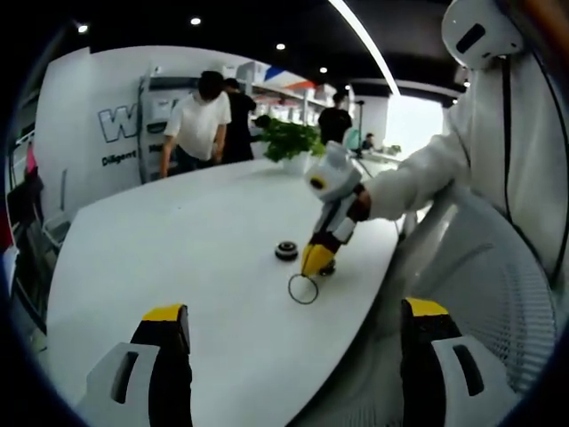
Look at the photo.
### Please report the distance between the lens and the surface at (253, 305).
The camera sees the surface at (253, 305) at a depth of 24 centimeters.

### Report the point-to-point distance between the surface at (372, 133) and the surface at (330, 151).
The estimated distance from the surface at (330, 151) to the surface at (372, 133) is 529 centimeters.

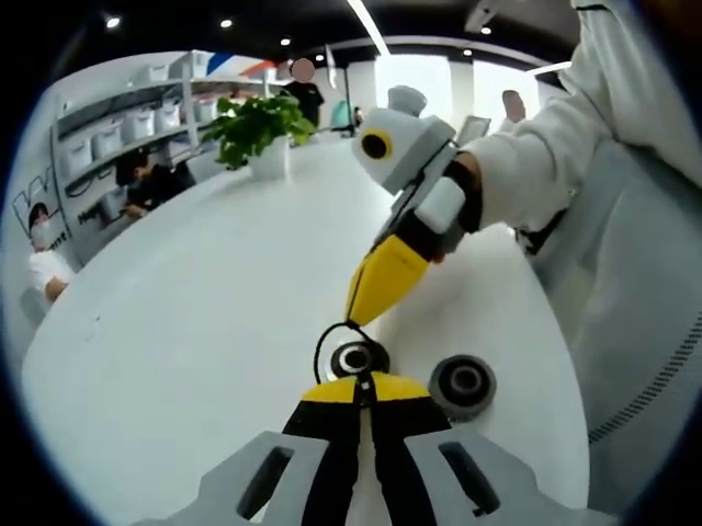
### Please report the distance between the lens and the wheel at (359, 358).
The camera sees the wheel at (359, 358) at a depth of 13 centimeters.

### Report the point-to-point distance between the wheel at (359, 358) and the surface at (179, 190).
The estimated distance from the surface at (179, 190) to the wheel at (359, 358) is 154 centimeters.

